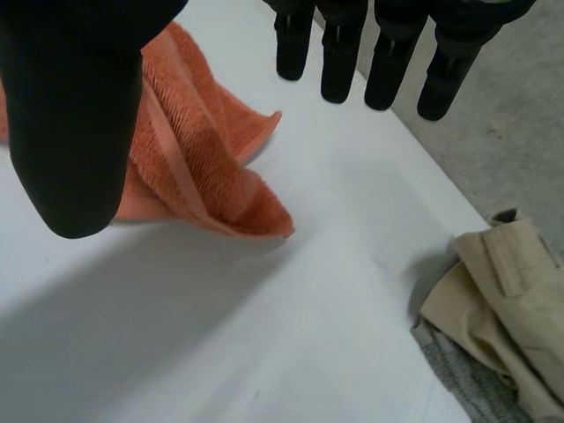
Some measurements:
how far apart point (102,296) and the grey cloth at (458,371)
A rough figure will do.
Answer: 32cm
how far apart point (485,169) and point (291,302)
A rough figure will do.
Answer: 54cm
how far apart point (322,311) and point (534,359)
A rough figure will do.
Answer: 17cm
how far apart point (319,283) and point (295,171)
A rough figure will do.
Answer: 13cm
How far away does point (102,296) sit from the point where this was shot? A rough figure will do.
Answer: 20cm
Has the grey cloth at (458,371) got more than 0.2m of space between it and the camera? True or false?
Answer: true
